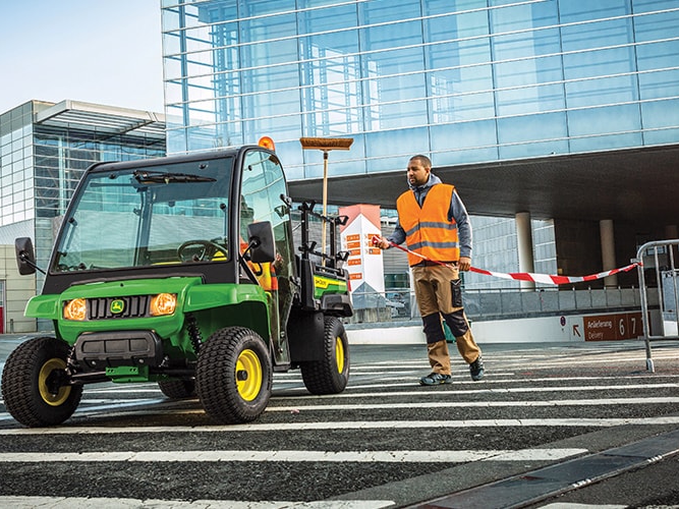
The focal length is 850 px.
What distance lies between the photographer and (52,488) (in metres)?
3.55

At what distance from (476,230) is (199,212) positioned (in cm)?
6676

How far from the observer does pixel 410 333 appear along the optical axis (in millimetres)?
27400

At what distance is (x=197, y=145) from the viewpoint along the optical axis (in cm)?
3754

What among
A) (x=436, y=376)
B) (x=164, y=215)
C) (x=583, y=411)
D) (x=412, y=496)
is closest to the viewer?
(x=412, y=496)

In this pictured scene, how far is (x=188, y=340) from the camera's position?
563 centimetres

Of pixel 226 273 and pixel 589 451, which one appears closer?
pixel 589 451

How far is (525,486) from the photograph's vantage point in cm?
319

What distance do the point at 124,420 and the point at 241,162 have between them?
206 centimetres

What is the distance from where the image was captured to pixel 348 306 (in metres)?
8.23

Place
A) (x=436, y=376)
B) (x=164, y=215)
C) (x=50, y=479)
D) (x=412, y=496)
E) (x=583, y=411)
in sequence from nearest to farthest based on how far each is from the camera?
(x=412, y=496) < (x=50, y=479) < (x=583, y=411) < (x=164, y=215) < (x=436, y=376)

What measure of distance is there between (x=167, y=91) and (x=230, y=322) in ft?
110

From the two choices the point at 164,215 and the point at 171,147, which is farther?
the point at 171,147

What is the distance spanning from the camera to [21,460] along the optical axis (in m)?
4.32

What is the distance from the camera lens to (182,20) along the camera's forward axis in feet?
125

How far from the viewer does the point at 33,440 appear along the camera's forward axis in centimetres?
510

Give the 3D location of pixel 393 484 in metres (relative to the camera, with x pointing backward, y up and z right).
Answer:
(-3.35, -0.90, 0.21)

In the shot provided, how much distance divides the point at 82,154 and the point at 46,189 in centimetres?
384

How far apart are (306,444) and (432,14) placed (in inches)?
1294

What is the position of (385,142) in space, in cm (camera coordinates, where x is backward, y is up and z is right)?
(-3508, 461, 187)

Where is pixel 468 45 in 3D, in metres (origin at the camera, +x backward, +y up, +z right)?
(-34.94, 8.50, 5.25)

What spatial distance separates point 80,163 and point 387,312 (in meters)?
42.7
